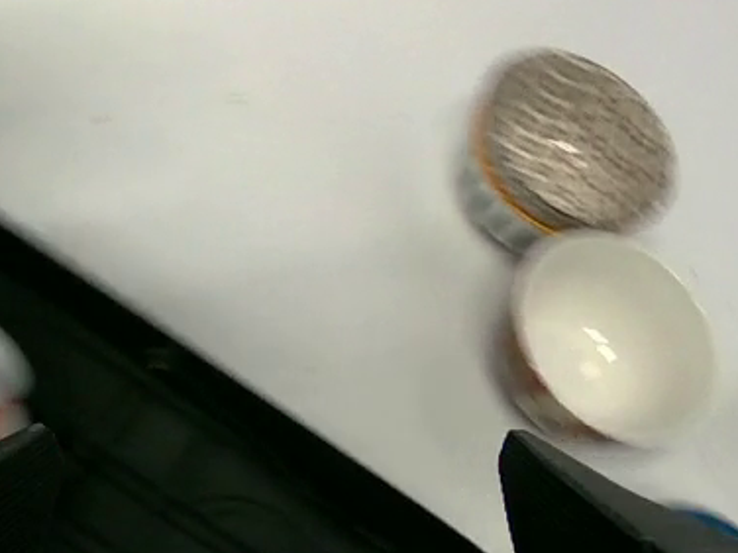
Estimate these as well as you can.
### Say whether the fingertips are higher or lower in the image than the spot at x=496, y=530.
higher

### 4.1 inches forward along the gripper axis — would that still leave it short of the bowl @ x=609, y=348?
yep

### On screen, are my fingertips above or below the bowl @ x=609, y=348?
below

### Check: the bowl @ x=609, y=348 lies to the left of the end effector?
nope

